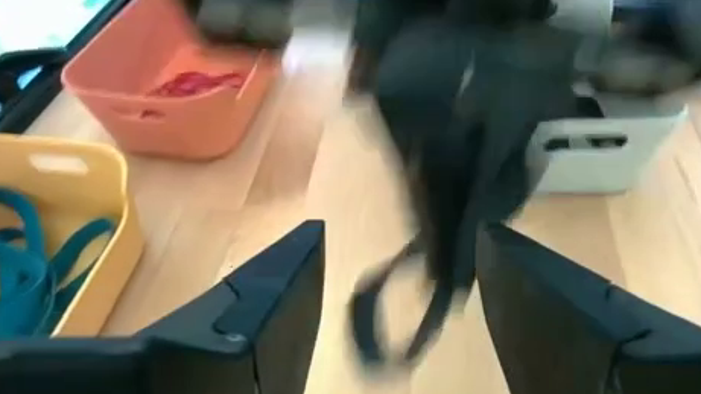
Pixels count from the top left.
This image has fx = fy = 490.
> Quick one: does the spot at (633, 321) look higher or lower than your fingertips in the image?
lower
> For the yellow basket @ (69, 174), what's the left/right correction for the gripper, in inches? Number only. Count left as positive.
8.6
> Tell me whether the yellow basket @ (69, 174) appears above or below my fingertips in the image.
above
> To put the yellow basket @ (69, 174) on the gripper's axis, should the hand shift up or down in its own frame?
down
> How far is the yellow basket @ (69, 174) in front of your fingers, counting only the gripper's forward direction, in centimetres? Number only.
23.0
